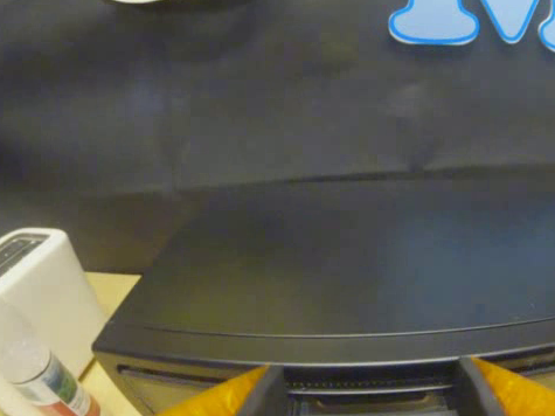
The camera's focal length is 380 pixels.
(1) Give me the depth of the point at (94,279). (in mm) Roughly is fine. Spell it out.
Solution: Six hundred one millimetres.
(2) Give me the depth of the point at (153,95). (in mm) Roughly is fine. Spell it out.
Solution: Four hundred seventy-nine millimetres.
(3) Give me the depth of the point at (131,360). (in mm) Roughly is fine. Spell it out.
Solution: One hundred sixty-five millimetres.
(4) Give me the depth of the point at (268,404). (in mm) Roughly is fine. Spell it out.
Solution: One hundred twenty-one millimetres.
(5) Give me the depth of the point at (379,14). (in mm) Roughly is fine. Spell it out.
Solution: Four hundred millimetres.
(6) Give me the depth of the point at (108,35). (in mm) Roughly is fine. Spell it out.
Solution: Four hundred forty-four millimetres.
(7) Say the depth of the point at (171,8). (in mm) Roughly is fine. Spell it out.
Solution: Four hundred twenty-one millimetres.
